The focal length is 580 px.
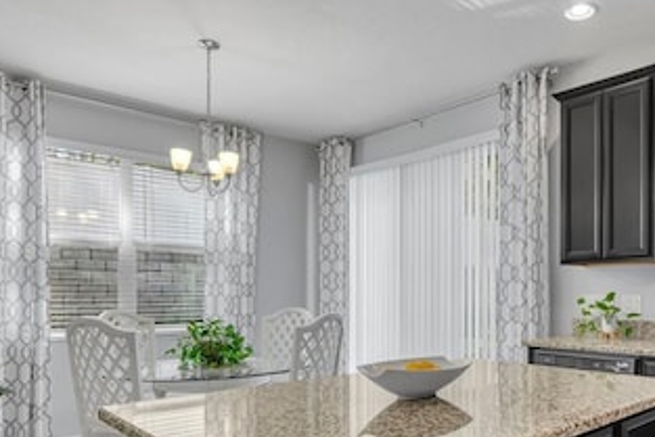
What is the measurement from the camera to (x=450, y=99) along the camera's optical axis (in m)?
4.82

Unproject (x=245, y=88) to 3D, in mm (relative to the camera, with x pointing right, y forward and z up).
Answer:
(-580, 4819, 966)

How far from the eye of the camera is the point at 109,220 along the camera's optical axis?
17.1 ft

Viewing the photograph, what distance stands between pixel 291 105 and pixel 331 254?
1556mm

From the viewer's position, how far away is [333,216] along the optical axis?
602cm

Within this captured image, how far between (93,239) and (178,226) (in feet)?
2.36

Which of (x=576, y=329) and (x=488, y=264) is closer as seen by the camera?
(x=576, y=329)

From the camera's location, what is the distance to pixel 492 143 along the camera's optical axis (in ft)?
15.0

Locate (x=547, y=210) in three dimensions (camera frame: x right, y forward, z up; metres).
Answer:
(1.56, 3.95, 0.06)

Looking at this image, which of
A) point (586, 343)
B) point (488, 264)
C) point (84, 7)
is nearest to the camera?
point (586, 343)

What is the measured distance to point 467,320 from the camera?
182 inches

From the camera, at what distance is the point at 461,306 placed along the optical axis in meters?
4.69

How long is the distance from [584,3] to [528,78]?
3.06ft

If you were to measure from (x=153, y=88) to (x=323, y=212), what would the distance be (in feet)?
6.53

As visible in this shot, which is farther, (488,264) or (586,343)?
(488,264)

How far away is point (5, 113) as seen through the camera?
467cm

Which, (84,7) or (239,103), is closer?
(84,7)

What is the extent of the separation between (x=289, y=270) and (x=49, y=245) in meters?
2.16

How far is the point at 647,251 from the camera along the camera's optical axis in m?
3.09

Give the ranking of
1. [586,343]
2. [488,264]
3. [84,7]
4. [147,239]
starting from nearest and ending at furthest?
[586,343]
[84,7]
[488,264]
[147,239]

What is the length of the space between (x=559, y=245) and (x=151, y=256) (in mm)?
3459

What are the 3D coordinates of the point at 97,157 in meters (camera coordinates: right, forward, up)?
(-1.81, 5.22, 0.45)

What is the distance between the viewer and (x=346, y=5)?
3.38m
